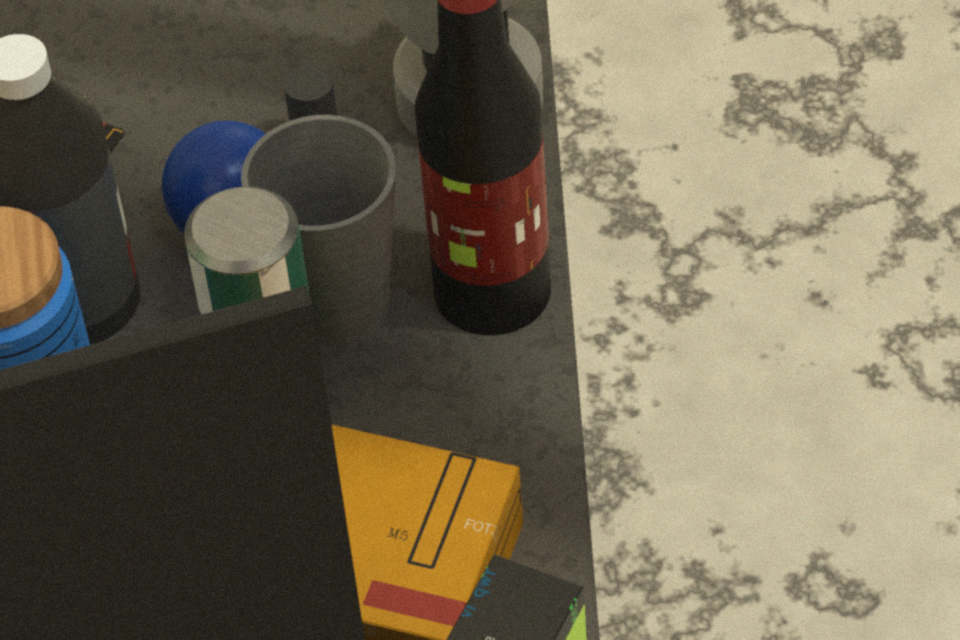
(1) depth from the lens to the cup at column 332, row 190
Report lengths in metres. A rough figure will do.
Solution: approximately 1.5 m
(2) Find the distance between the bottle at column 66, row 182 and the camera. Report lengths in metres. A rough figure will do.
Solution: approximately 1.4 m
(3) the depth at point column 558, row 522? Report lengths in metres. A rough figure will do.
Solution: approximately 1.4 m
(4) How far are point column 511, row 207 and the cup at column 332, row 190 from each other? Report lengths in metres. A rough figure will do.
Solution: approximately 0.1 m
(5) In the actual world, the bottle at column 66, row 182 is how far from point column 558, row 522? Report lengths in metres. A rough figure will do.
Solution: approximately 0.3 m
